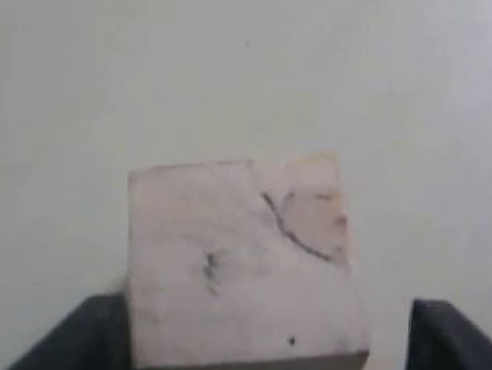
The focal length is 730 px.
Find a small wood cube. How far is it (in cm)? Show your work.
Location: (243, 292)
Endpoints: (129, 298), (353, 280)
Size in the image = √((353 − 129)² + (298 − 280)²) = 225 px
Actual size ≈ 3.4 cm
Distance from the camera = focal length × actual size / size in the image = 730 × 3.4 / 225 = 11.0 cm
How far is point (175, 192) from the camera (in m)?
0.119
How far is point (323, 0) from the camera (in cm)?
21.4
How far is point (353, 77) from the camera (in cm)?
19.9
